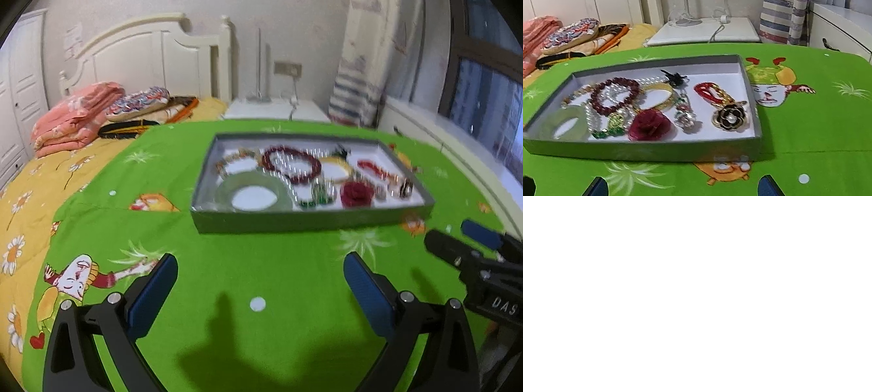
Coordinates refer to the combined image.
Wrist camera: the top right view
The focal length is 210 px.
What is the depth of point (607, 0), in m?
1.135
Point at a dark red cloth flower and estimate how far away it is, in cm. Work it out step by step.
Location: (649, 124)
Endpoints: (631, 124), (672, 124)
Size in the image = 672 − 631 = 41 px
True size ≈ 4.4 cm
Distance = focal length × true size ÷ size in the image = 210 × 4.4 ÷ 41 = 22.5 cm
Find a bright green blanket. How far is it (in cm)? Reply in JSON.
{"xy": [833, 124], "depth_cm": 20.4}
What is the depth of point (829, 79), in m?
0.274
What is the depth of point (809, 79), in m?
0.279
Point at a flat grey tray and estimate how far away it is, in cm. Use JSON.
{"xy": [648, 152], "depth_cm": 19.0}
